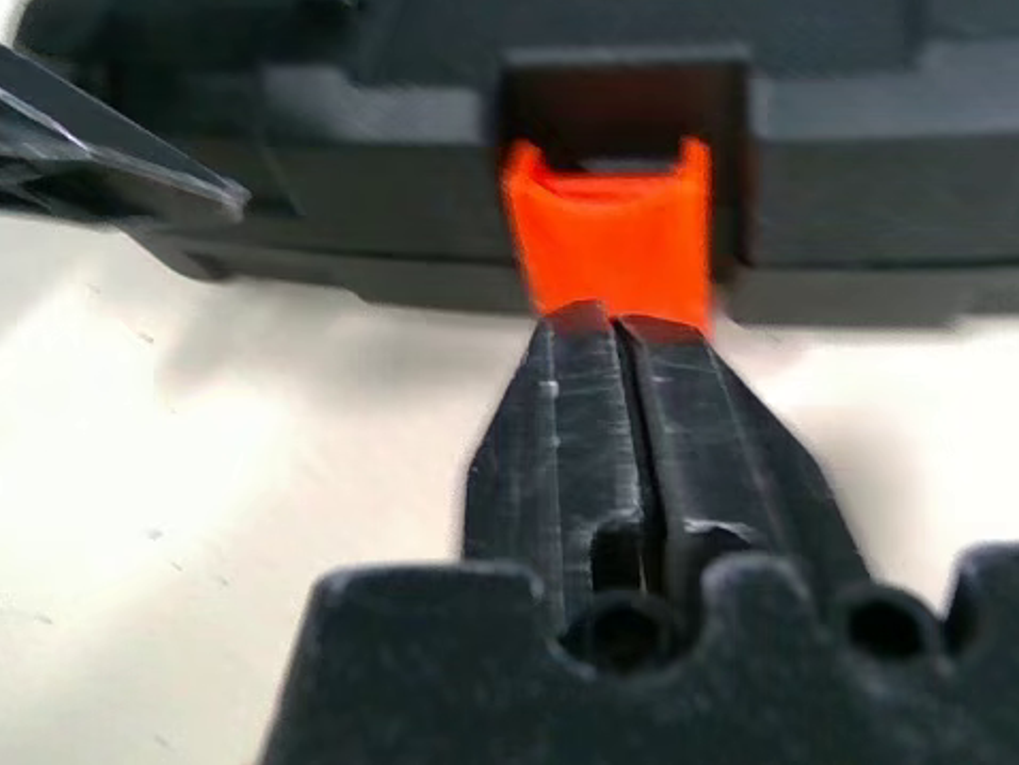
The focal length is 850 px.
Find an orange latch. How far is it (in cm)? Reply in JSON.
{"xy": [608, 231], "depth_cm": 12.2}
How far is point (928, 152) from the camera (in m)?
0.11
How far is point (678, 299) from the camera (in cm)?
13.0
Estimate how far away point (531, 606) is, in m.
0.06
